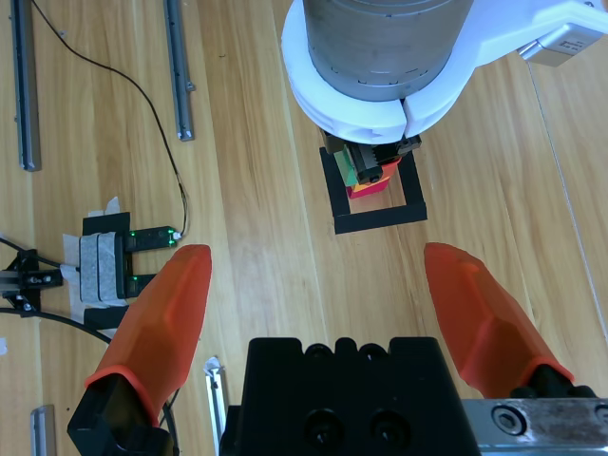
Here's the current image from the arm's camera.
Input: Looking at this photo, would you say point (410, 420) is nearer to the camera than point (39, 404)? Reply YES or NO.
Output: YES
Input: What's the distance between point (150, 126) and point (42, 107), in mm?
Output: 142 mm
Input: What distance separates point (490, 21) from the camera, in mm?
Output: 169 mm
Input: Tell me if point (592, 57) is beyond 200 mm from the camera. Reply YES or NO.
Output: YES
Input: Estimate how far from the lens point (127, 58) is. Report lengths in mm.
Output: 455 mm
Input: Distance of point (42, 107) from the lens, in mm?
Output: 451 mm
Input: For this image, is point (150, 126) less than 200 mm away from the camera? Reply YES or NO.
Output: NO
